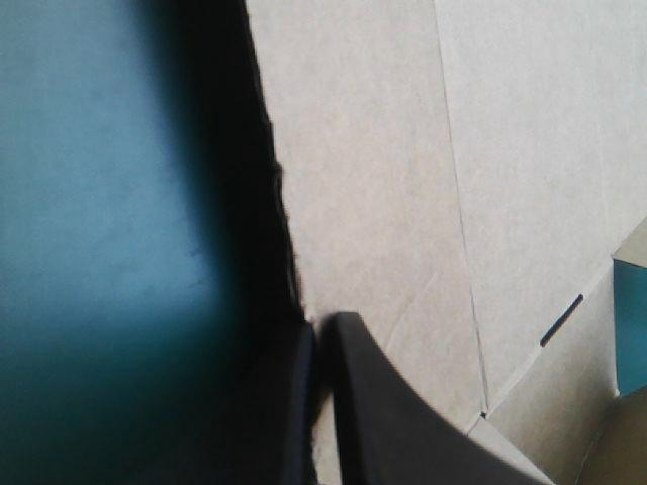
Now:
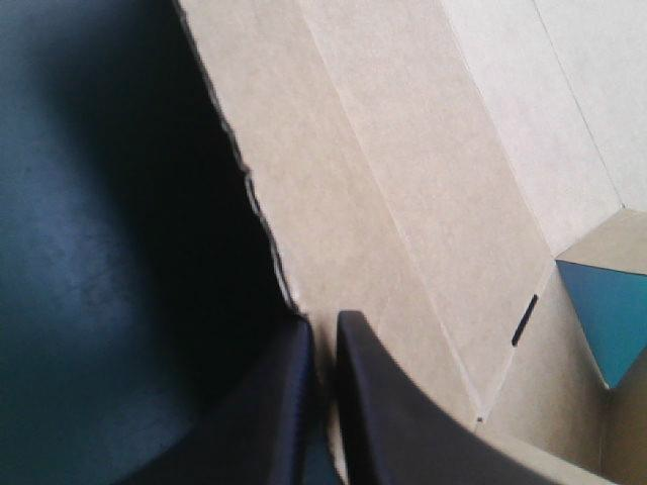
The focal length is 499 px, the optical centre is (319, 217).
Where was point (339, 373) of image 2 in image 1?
on the gripper
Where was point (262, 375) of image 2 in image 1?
on the gripper
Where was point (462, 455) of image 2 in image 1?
on the gripper
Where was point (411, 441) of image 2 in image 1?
on the gripper
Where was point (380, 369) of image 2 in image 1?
on the gripper
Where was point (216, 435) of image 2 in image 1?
on the gripper
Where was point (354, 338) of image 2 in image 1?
on the gripper
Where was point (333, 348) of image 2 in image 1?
moved
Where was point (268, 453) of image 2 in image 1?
on the gripper
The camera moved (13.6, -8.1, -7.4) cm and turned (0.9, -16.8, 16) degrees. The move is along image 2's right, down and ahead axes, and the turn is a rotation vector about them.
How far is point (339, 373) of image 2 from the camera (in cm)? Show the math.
Same point in image 1: it moves with the camera, so can't triangulate
Depth ≈ 10.6 cm
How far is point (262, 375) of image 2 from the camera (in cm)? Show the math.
Same point in image 1: it moves with the camera, so can't triangulate
Depth ≈ 8.7 cm
